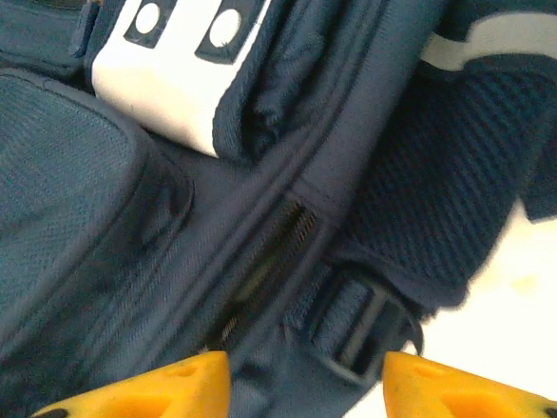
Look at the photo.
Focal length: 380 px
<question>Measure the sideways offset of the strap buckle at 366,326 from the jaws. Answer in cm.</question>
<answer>2.0 centimeters right</answer>
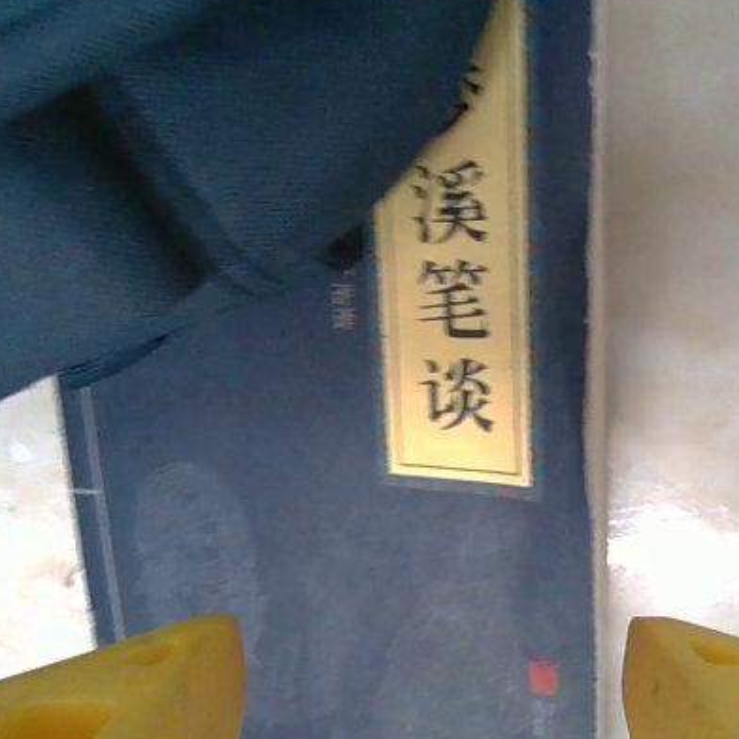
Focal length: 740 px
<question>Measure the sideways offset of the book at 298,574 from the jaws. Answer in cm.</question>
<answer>3.0 centimeters left</answer>
